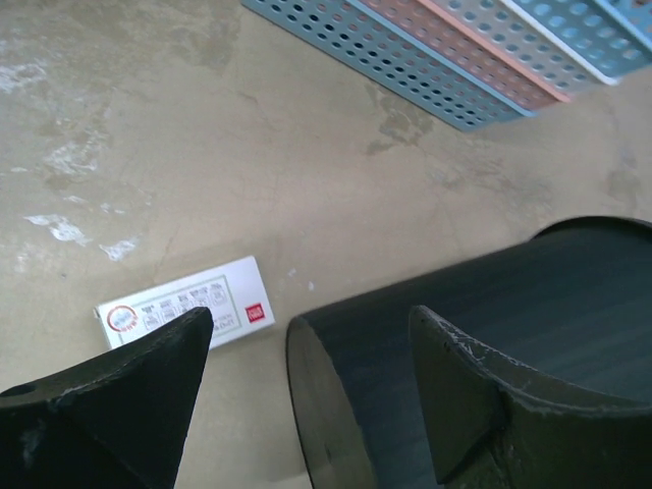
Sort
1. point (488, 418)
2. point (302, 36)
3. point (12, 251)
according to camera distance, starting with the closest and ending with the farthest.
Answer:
point (488, 418) < point (12, 251) < point (302, 36)

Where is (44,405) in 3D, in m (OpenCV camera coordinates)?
(-0.044, 0.024, 0.060)

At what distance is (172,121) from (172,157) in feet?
0.09

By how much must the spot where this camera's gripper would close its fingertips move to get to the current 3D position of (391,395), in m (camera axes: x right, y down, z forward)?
(0.040, 0.053, 0.060)

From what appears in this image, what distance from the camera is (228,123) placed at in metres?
0.33

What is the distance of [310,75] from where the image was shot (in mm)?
366

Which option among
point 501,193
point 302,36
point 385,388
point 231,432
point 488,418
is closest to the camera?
point 488,418

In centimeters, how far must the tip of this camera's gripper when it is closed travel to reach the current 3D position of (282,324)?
20.3

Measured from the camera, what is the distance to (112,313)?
0.26 m

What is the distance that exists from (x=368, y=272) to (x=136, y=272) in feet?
0.66

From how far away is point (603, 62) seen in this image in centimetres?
29.1

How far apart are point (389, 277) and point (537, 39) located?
23.0 cm

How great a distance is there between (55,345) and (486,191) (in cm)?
43.4

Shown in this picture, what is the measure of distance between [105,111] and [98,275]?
0.12 metres

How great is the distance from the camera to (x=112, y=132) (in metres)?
0.29

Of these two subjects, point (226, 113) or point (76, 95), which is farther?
point (226, 113)

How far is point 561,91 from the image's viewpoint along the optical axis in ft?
1.08

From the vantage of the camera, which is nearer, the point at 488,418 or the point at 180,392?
the point at 488,418

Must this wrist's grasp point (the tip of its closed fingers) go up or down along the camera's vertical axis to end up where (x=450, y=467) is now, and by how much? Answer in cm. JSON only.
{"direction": "down", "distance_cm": 3.0}

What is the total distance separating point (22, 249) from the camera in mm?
268

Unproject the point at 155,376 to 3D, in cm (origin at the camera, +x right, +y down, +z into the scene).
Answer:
(-4.3, 3.2, 9.7)

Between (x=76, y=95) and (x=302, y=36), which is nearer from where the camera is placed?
(x=76, y=95)

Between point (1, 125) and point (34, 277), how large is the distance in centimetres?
10.5

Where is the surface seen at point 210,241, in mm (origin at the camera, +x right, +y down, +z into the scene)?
(-98, -5, 321)

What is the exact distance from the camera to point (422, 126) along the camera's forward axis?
41.9 cm

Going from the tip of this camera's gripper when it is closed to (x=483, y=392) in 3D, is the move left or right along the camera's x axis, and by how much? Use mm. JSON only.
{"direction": "right", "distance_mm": 39}

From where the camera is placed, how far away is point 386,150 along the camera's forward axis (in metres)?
0.40
